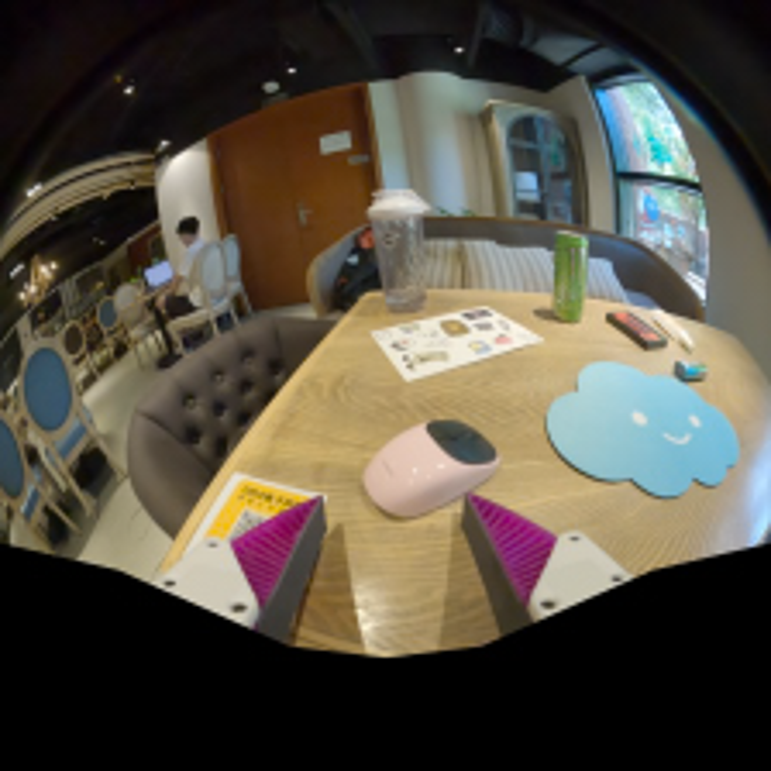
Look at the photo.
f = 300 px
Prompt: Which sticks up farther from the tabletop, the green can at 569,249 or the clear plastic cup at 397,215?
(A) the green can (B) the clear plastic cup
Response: B

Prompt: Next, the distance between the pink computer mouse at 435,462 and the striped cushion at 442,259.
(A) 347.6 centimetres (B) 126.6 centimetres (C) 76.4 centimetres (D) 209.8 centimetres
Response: B

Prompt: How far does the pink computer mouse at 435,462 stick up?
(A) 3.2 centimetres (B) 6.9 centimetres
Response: A

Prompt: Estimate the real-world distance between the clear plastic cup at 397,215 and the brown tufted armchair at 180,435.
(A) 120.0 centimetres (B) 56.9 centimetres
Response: B

